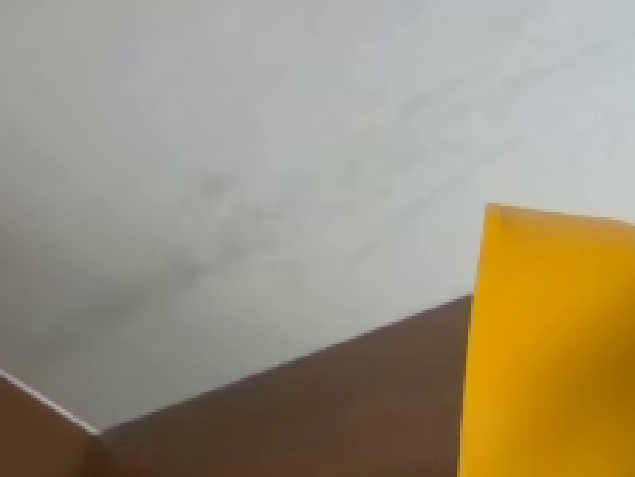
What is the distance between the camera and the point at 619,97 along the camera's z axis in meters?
0.496

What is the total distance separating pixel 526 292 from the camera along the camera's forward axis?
0.107 metres

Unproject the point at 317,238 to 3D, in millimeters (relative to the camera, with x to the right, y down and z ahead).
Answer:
(3, 1, 692)

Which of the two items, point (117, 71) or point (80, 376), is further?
point (80, 376)

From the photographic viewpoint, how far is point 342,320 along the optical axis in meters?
0.756

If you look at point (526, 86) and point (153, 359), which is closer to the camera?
point (526, 86)

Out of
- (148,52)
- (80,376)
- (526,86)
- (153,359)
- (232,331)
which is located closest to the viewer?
(526,86)

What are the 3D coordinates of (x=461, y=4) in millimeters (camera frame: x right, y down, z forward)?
(78, -124, 498)

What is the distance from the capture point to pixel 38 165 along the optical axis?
76.7 centimetres

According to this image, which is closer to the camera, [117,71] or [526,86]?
[526,86]

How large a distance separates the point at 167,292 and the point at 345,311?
0.564ft

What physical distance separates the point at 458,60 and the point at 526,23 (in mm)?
49

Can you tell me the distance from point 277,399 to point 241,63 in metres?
0.319

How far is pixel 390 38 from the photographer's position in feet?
1.752

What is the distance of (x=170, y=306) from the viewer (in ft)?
2.778

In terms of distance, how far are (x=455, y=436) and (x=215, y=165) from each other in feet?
0.859

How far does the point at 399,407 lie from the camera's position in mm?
634

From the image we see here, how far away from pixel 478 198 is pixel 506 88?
3.67 inches

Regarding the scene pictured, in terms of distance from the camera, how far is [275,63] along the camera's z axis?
0.587 meters

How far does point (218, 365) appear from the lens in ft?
2.927

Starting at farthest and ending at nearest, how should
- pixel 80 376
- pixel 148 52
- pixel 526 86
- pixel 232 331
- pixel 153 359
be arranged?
pixel 80 376 > pixel 153 359 > pixel 232 331 > pixel 148 52 > pixel 526 86

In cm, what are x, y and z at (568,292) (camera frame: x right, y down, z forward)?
(3.0, 0.6, 10.7)

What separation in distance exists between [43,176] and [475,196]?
364mm
